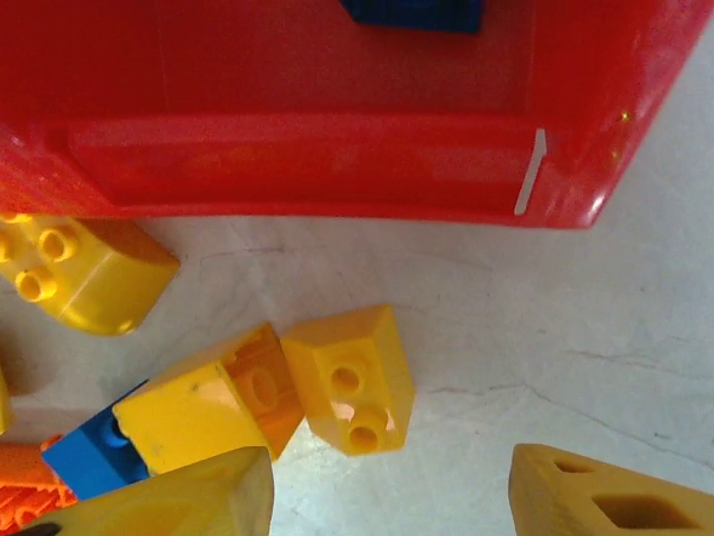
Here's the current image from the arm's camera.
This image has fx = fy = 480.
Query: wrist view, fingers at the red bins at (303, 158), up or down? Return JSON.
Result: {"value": "up"}
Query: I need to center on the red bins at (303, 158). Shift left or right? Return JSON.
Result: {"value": "left"}
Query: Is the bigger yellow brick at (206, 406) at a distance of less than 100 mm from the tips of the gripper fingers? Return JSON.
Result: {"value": true}
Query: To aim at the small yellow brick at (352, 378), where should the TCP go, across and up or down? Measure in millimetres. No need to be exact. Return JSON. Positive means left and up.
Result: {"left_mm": 9, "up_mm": 1}
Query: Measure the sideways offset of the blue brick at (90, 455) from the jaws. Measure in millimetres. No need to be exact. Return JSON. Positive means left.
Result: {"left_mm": 86}
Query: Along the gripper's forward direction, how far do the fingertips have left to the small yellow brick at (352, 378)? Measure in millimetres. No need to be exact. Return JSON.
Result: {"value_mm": 29}
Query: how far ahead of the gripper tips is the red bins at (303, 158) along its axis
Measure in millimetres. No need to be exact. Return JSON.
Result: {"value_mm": 26}
